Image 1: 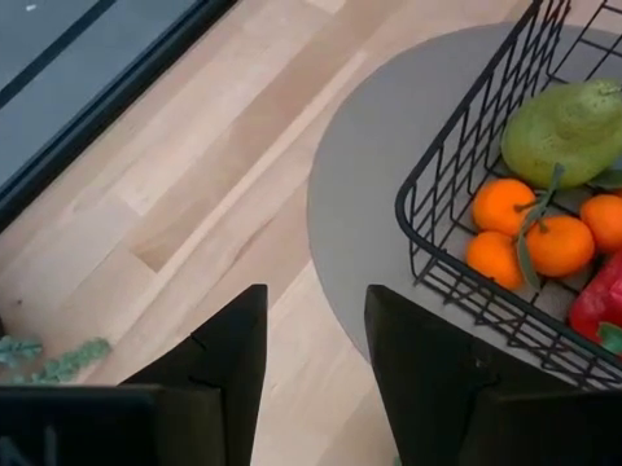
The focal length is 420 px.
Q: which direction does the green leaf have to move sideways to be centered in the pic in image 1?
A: Left.
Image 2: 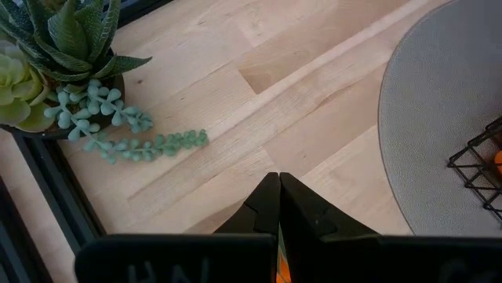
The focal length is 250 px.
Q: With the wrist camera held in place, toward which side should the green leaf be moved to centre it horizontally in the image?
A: Right.
